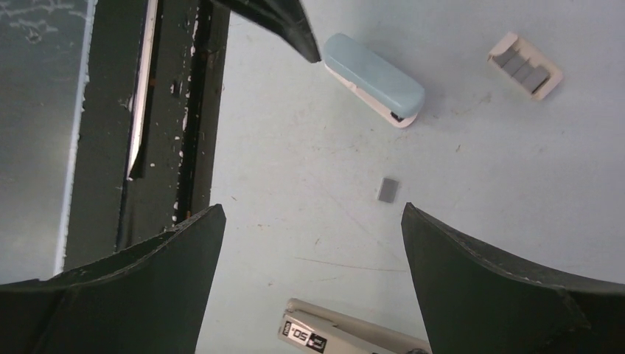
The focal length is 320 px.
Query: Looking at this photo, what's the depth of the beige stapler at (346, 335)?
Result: 10.7 inches
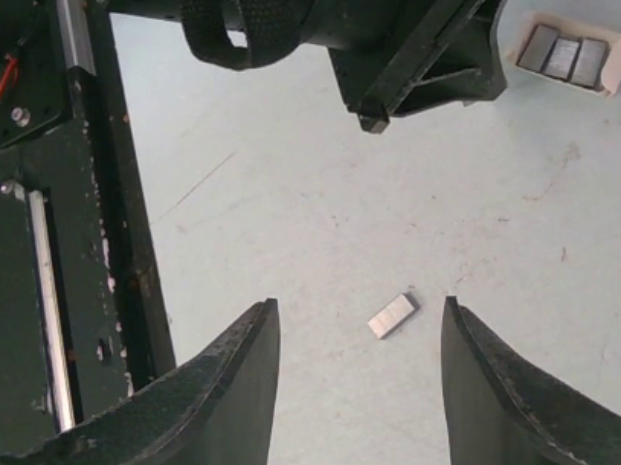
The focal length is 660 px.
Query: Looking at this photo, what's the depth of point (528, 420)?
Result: 3.2 inches
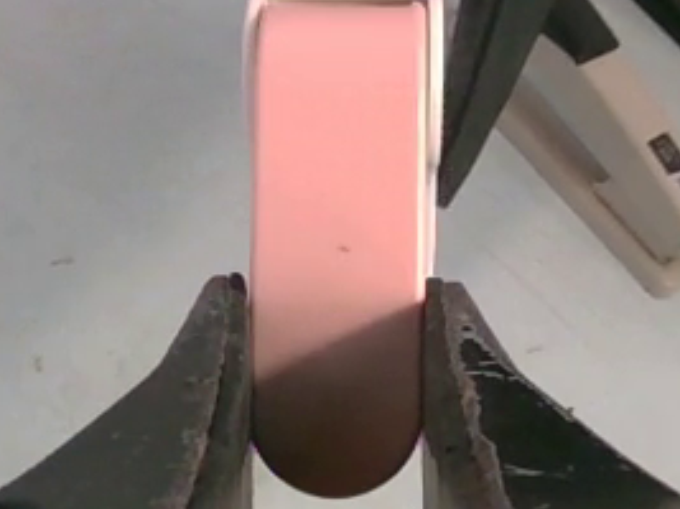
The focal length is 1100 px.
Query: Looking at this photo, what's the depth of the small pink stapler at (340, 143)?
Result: 5.4 inches
